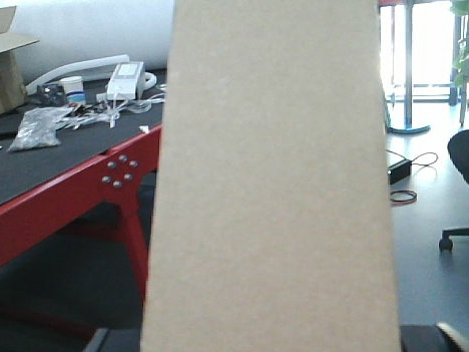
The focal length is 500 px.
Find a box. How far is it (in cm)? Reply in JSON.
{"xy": [272, 201], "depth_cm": 9.2}
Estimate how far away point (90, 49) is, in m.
1.927
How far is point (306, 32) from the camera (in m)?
0.103
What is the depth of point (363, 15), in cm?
10.4
